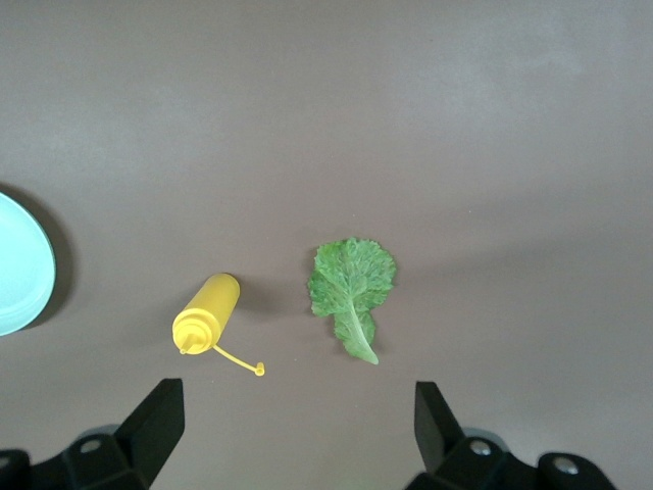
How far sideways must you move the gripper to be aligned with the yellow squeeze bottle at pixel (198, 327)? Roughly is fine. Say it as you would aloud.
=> Left: four inches.
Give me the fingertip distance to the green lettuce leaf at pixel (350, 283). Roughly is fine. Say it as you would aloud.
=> Fourteen inches.
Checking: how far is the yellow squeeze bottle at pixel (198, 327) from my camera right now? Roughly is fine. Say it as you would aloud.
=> Fifteen inches.
